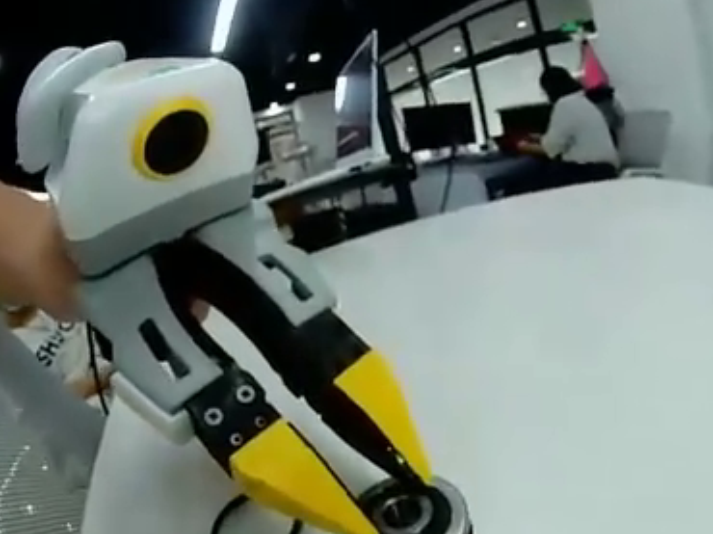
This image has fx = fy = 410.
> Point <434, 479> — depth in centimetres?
12.3cm
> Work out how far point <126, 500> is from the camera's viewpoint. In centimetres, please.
17.5cm
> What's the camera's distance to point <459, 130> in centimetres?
243.0cm
